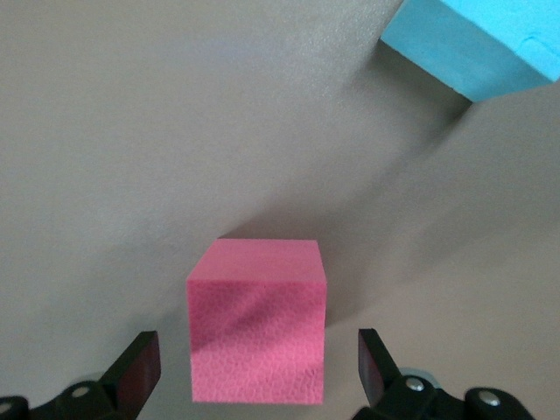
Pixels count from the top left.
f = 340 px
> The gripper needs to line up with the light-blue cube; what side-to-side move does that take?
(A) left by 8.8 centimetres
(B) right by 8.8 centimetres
B
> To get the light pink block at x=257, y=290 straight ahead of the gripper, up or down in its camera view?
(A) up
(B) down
A
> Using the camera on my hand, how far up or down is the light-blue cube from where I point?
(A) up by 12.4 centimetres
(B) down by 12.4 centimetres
A
